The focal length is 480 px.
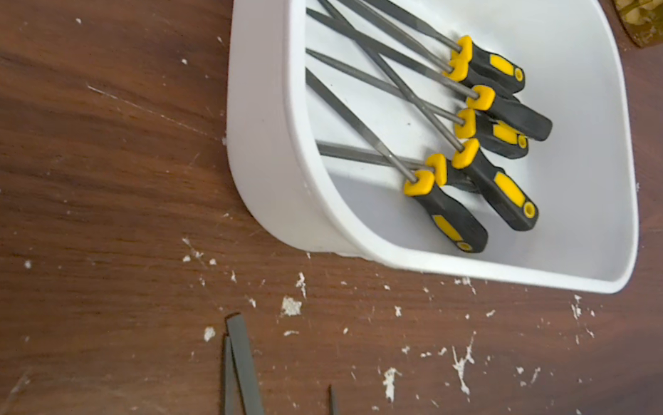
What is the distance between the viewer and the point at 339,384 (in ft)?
0.71

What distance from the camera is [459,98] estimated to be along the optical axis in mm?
298

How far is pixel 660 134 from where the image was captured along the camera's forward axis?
55.7cm

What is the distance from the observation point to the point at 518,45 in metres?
0.32

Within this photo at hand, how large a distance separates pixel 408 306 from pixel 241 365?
0.10 m

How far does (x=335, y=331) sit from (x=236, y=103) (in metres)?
0.10

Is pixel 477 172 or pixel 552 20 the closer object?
pixel 477 172

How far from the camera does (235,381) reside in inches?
7.24

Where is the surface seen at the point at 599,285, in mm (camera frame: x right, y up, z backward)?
(128, -35, -244)

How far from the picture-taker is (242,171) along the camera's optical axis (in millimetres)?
176

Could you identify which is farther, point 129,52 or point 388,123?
point 388,123

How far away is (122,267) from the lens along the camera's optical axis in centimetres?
16.1

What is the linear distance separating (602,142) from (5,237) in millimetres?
312

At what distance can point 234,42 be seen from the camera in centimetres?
18.5

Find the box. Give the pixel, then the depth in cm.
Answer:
(277, 137), 14.6 cm

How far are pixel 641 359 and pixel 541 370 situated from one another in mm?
177

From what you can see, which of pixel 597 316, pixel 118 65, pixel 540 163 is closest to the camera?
pixel 118 65

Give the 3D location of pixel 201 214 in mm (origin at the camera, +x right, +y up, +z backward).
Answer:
(-51, -3, -182)
